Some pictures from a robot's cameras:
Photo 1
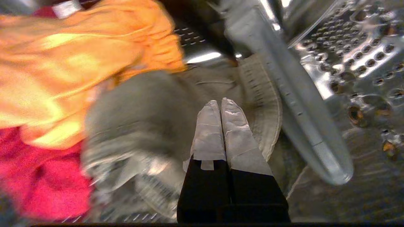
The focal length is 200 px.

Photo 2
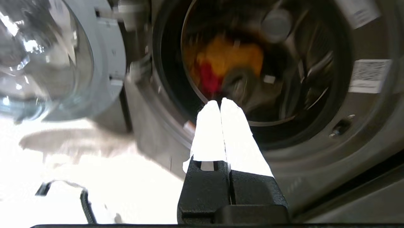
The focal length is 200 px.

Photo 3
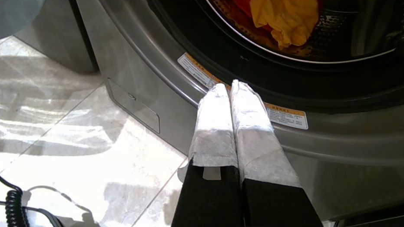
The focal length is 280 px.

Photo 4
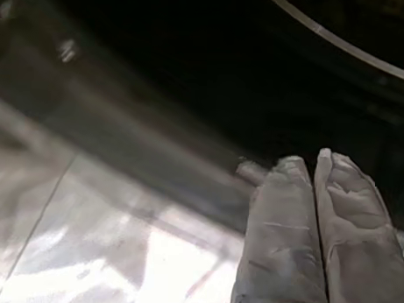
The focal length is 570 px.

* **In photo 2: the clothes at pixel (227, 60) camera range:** 81 cm
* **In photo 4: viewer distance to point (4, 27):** 32 cm
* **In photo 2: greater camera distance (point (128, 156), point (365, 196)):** point (128, 156)
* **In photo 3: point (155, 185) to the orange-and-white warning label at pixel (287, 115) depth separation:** 27 cm
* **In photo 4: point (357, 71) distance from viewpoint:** 36 cm
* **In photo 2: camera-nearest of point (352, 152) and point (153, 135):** point (352, 152)
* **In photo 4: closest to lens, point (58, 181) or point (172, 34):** point (172, 34)
